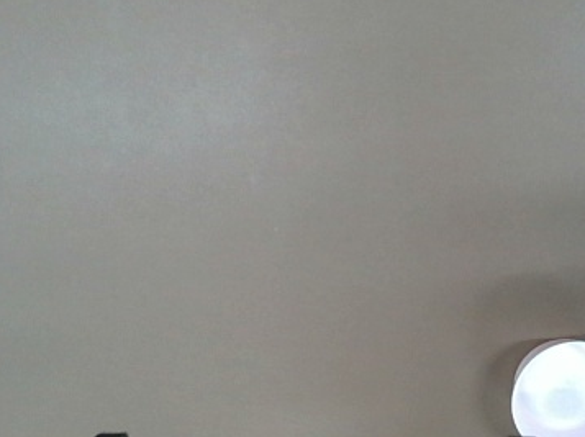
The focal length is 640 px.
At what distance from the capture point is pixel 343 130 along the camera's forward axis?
0.601m

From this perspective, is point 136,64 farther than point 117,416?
No

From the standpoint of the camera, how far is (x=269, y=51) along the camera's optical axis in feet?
1.969

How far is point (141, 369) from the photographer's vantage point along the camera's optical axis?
658mm

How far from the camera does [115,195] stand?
0.638m

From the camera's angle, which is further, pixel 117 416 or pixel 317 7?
pixel 117 416

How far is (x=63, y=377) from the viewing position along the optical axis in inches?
26.39

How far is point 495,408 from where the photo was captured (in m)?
0.615

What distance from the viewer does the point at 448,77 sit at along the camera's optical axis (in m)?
0.581

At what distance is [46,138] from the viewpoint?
0.640 metres

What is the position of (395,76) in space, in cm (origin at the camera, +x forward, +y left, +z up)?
(58.8, -9.7, 13.2)

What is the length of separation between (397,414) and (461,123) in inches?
11.64

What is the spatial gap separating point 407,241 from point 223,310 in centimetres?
19.4

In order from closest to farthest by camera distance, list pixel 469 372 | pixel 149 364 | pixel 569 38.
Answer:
pixel 569 38 < pixel 469 372 < pixel 149 364

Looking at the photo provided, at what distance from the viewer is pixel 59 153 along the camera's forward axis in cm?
63.9

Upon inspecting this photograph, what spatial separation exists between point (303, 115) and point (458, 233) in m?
0.185

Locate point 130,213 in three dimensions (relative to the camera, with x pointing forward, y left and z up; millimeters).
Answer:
(638, 156, 4)

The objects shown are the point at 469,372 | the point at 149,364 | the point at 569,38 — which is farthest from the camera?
the point at 149,364

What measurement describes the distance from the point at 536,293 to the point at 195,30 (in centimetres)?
41.0

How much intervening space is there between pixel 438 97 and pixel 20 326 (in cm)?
47.4

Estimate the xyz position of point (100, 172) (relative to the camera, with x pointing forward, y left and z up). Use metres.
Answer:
(0.637, 0.184, 0.044)

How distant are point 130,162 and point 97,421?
0.270 meters

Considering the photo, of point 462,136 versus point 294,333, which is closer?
point 462,136
